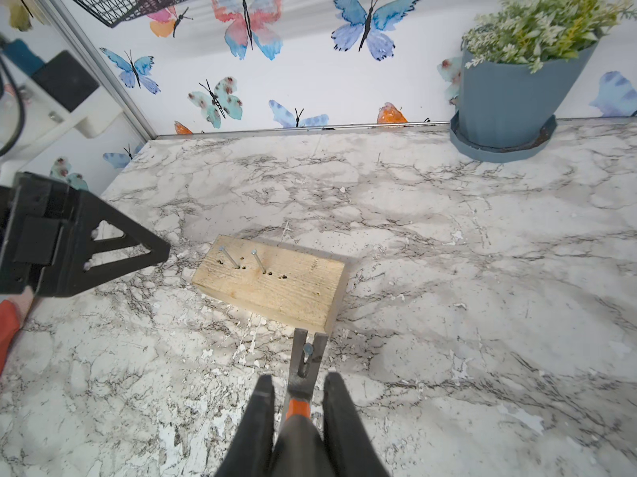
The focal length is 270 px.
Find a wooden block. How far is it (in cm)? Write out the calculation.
Position in the image: (296, 293)
Edge pixels: (260, 314), (279, 247)
Size in pixels = sqrt((279 - 260)**2 + (314 - 247)**2) = 70 px
Physical size ~ 8.4 cm
Distance = focal length * physical size / size in pixels = 270 * 8.4 / 70 = 32.4 cm
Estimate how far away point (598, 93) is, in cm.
39.2
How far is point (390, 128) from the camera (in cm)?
50.5
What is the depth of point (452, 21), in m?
0.397
